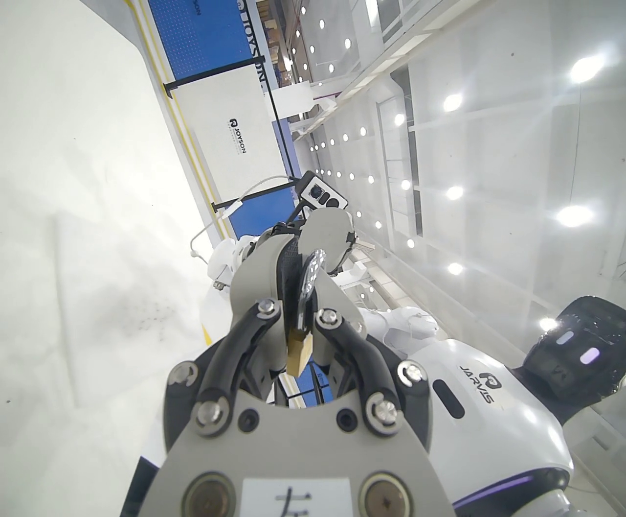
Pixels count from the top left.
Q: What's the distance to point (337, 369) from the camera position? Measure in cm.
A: 10.3 centimetres.
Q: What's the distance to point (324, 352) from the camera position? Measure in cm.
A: 10.8 centimetres.
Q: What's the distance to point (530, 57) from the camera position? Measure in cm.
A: 246.7 centimetres.
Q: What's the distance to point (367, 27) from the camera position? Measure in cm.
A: 459.5 centimetres.
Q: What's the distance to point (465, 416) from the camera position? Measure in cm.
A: 38.3 centimetres.
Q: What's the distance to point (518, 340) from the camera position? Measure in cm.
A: 429.7 centimetres.
